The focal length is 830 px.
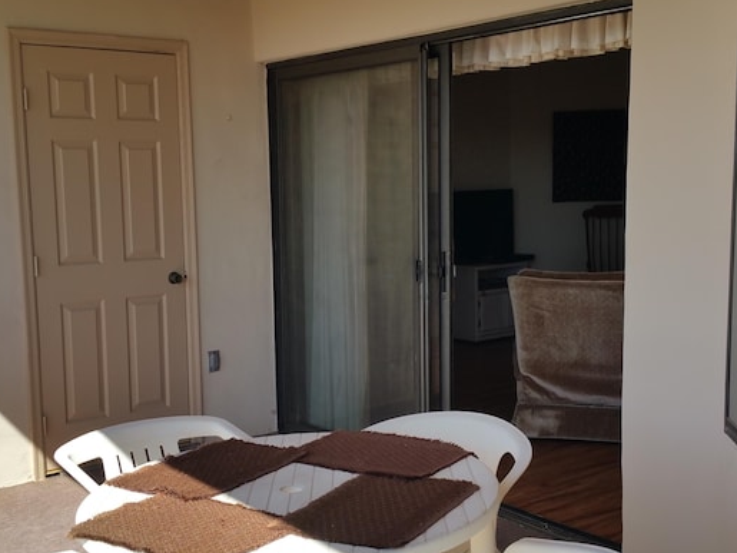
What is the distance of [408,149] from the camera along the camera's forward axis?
3.89 metres

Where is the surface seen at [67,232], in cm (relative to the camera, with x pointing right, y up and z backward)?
(-152, 22, -420)

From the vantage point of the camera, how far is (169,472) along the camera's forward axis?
2.07m

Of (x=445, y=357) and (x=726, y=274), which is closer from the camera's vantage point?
(x=726, y=274)

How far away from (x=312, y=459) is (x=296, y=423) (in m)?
2.76

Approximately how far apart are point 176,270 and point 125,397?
0.73 metres

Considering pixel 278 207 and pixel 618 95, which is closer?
pixel 278 207

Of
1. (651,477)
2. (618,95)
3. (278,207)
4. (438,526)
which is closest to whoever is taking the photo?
(438,526)

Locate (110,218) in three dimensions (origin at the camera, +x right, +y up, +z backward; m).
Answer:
(-1.35, 0.30, -4.32)

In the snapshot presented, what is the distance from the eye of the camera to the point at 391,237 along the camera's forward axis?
4059mm

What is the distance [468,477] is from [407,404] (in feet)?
6.79

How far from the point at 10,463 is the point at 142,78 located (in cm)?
206

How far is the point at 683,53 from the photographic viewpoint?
271cm

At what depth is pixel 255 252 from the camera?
4808 mm

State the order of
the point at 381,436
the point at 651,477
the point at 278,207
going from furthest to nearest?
the point at 278,207 → the point at 651,477 → the point at 381,436

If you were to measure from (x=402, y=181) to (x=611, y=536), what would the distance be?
1.81 m

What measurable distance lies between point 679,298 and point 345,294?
198 centimetres

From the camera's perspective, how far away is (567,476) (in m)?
3.94

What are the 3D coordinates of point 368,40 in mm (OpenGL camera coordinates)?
(0, 1136, -3964)

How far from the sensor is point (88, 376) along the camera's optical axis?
4.32 meters

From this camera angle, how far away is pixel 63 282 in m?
4.21

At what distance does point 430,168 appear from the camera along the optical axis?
3.80 metres

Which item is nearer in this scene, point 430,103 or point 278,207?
point 430,103
